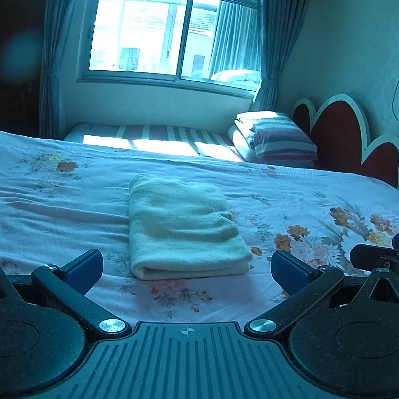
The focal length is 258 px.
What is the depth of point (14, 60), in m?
1.694
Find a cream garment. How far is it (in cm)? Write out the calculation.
Location: (183, 227)
Endpoints: (129, 228), (235, 222)
Size in the image = sqrt((235 - 129)**2 + (228 - 222)**2) = 106 px
Physical size ~ 18.0 cm
Depth = focal length * physical size / size in the image = 258 * 18.0 / 106 = 43.8 cm
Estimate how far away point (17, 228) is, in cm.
38.3
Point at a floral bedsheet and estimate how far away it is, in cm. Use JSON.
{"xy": [16, 213], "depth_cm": 41.7}
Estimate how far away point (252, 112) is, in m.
2.212
